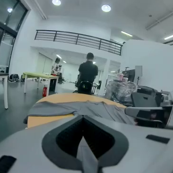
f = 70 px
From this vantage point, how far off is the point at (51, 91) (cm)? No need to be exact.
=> 302 cm
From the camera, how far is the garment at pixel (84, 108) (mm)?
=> 571 mm
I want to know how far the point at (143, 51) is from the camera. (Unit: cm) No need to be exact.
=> 239 cm
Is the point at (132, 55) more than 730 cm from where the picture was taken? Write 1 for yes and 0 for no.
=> 0
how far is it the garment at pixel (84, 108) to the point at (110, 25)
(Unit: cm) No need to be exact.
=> 588 cm
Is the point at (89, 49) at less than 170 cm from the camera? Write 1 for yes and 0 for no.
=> 0
